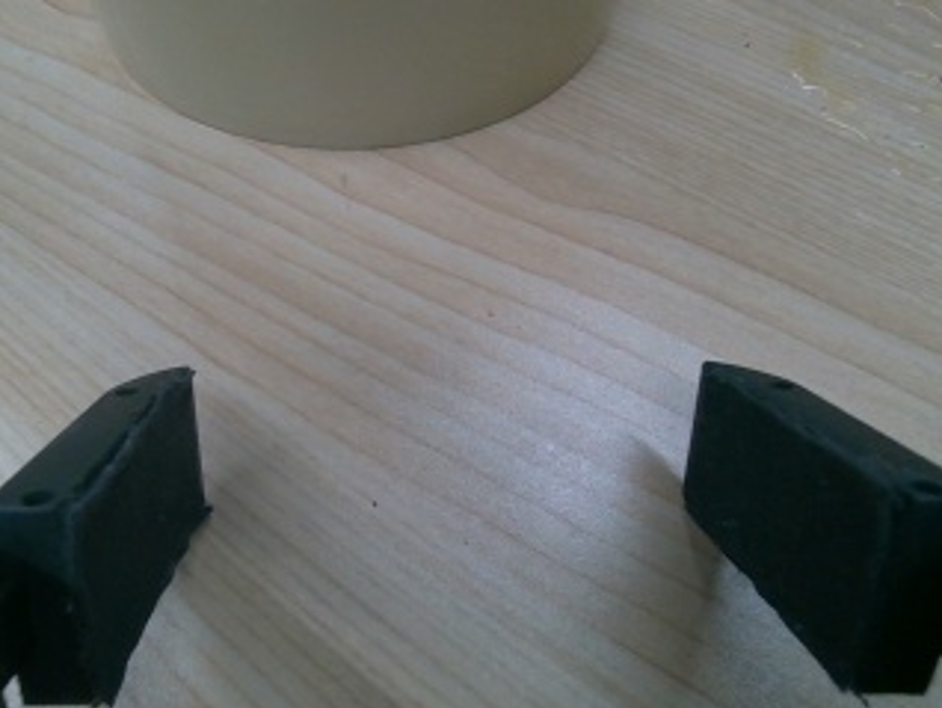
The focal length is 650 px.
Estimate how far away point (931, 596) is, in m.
0.06
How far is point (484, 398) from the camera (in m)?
0.11
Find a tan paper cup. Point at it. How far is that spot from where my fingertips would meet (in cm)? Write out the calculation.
Where the fingertips would meet: at (440, 404), depth ~ 11.2 cm
Tan paper cup: at (300, 72), depth ~ 12.3 cm
Forward = object depth - fingertip depth = 12.3 - 11.2 = 1.1 cm
Right of the fingertips ~ -2.6 cm
Down from the fingertips ~ -6.3 cm
Distance = sqrt(forward**2 + right**2 + down**2) = sqrt(1.1**2 + (-2.6)**2 + (-6.3)**2) = 6.9 cm
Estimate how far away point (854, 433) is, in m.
0.07
